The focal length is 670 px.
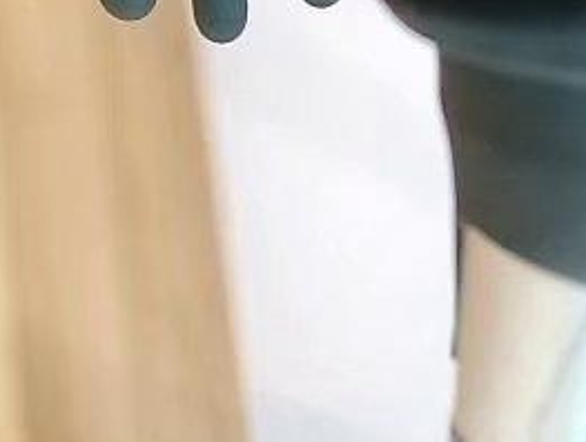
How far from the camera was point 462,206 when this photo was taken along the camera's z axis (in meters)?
0.063

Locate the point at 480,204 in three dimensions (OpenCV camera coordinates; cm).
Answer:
(1.7, -0.2, 6.0)

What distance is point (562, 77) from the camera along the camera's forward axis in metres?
0.048

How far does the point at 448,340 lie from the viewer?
11.30 inches

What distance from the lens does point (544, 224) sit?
0.188 feet

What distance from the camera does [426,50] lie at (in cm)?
27.3

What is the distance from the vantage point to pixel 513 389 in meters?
0.068

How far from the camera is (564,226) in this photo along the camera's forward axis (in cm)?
5.7

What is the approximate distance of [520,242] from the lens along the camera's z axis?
2.34 inches

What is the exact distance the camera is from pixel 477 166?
0.192ft
